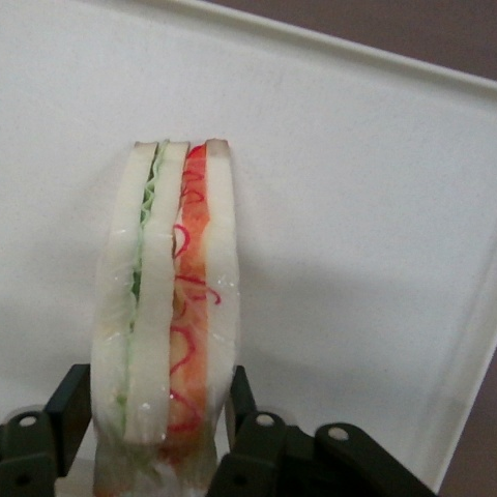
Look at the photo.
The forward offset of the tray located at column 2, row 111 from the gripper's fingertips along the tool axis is fifty-four millimetres.
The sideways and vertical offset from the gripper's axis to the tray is eighty millimetres left and one hundred sixteen millimetres up.
